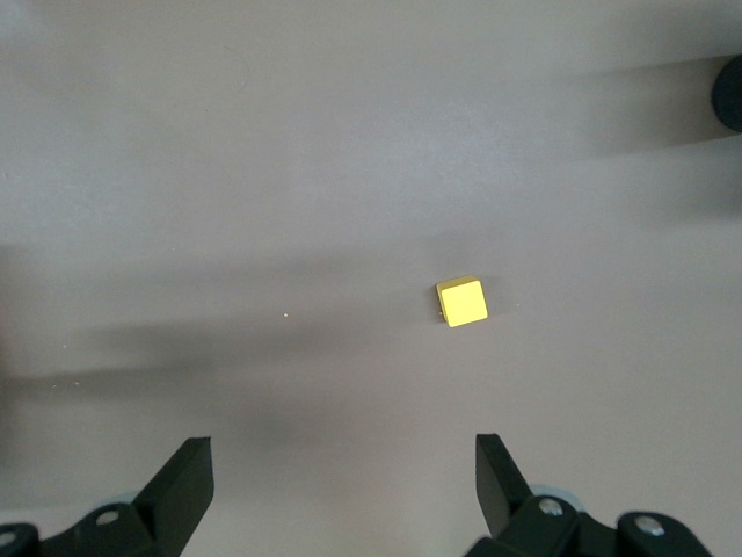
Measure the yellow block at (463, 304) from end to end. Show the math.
Physical span ≈ 5.5 cm
Opposite edges: (456, 279), (468, 321)
Span in the image = √((468 − 456)² + (321 − 279)²) = 44 px
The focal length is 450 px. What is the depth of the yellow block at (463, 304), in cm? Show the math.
Distance from the camera = focal length × physical span / span in the image = 450 × 5.5 / 44 = 56.2 cm
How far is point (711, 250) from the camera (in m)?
0.58
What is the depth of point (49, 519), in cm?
66.0
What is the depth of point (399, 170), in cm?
57.3
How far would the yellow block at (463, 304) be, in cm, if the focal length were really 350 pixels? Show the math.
Distance from the camera = focal length × physical span / span in the image = 350 × 5.5 / 44 = 43.8 cm
